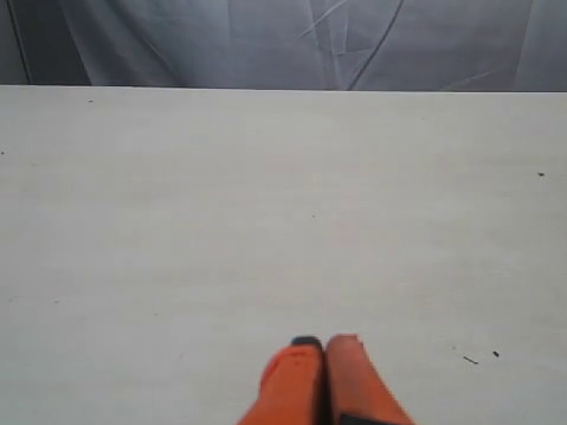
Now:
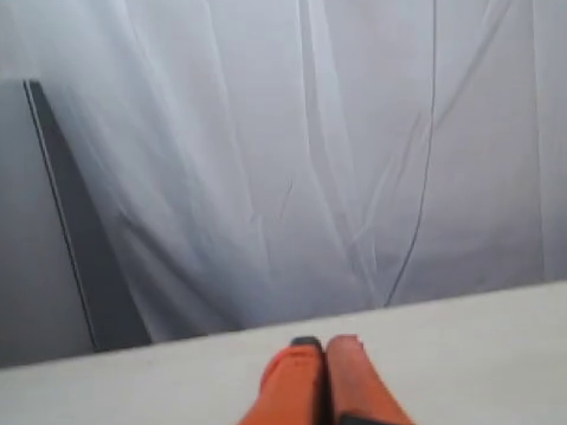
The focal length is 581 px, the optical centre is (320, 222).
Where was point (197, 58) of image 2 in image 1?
out of view
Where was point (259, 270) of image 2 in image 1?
[217, 28]
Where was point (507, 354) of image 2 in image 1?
[462, 151]
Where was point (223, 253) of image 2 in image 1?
[178, 1]
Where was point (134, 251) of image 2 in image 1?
out of view
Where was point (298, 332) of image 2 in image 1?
[253, 98]
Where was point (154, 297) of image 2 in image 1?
[97, 40]
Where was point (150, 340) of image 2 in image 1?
[91, 87]
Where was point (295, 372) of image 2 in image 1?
on the gripper
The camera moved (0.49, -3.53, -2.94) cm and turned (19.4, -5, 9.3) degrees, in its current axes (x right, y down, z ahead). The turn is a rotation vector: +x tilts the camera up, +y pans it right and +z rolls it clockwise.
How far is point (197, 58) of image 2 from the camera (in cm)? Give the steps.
Same point in image 1: out of view, so can't triangulate
Depth ≈ 74.9 cm
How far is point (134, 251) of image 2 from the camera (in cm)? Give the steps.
Same point in image 1: out of view, so can't triangulate
Depth ≈ 91.8 cm
